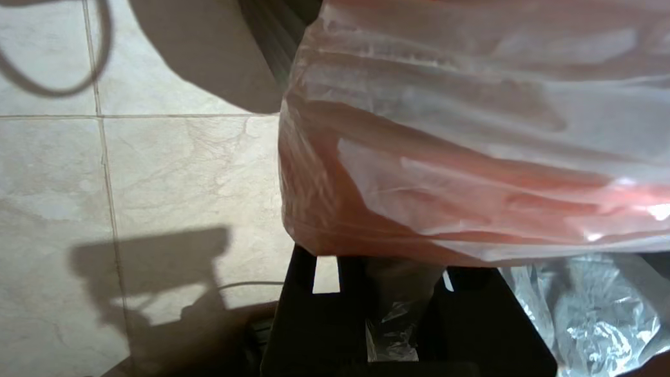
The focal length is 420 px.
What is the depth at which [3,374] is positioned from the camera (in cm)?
46.7

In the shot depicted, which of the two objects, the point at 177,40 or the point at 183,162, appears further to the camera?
the point at 183,162

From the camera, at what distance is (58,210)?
364 mm

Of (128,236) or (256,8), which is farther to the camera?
(128,236)

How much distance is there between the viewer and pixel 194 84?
1.107 ft

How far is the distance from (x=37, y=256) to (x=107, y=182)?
0.104 m

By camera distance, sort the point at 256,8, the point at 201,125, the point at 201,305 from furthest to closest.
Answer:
the point at 201,305 > the point at 201,125 > the point at 256,8

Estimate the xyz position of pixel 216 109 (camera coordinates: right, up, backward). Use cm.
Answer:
(-10.2, 6.8, -35.9)

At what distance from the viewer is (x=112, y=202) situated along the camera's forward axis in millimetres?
379

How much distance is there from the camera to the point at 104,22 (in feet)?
0.938

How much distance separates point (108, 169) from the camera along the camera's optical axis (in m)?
0.357

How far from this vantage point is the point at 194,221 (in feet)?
1.409

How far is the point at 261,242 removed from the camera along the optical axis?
0.488 m

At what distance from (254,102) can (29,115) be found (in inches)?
6.55

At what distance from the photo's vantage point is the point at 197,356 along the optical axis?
0.592 metres

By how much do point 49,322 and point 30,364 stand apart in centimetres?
7.5

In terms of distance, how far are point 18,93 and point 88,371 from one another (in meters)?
0.382

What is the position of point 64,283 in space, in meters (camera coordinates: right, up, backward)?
(-0.270, -0.094, -0.417)

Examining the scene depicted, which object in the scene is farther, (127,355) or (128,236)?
(127,355)

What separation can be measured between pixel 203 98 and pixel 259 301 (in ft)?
1.023

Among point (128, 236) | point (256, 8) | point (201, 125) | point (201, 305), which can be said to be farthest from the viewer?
point (201, 305)

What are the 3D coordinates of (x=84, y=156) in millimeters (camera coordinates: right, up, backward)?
(-205, 26, -341)
